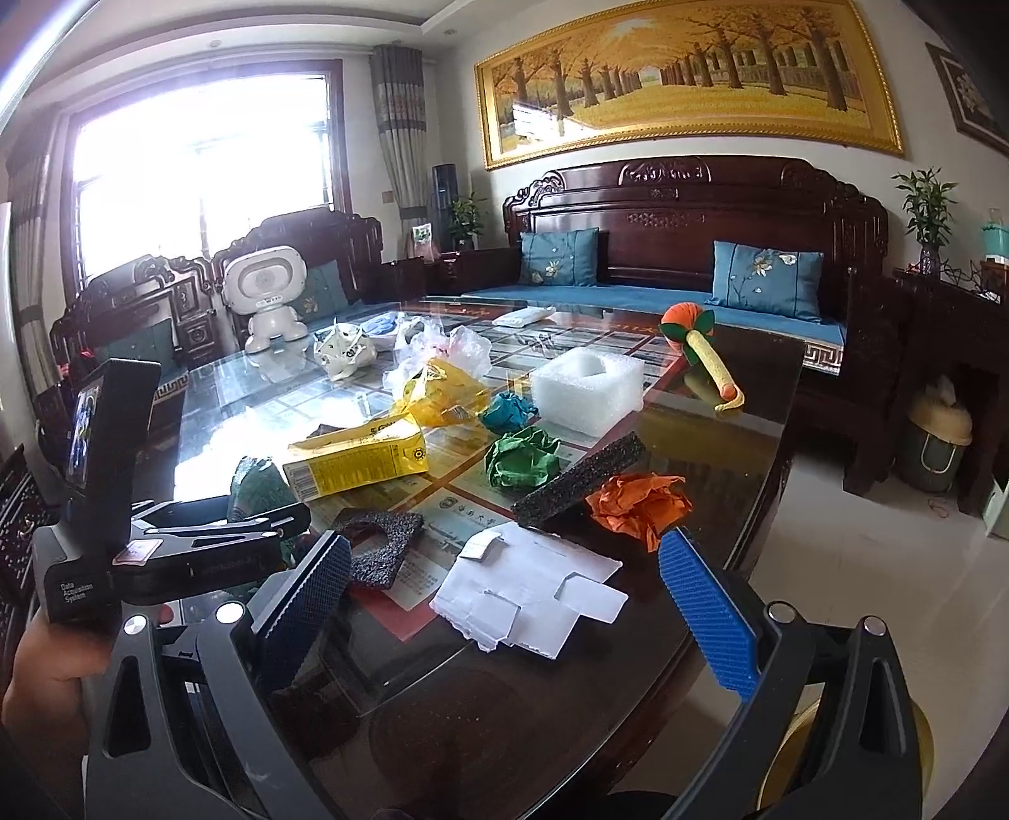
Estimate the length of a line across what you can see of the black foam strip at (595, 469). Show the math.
Physical size ≈ 8.8 cm
Opposite edges: (518, 522), (640, 440)
Size in pixels = √((640 − 518)² + (522 − 440)²) = 147 px
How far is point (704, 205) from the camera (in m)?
1.37
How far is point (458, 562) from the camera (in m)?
0.20
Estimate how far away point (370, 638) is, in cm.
17.8
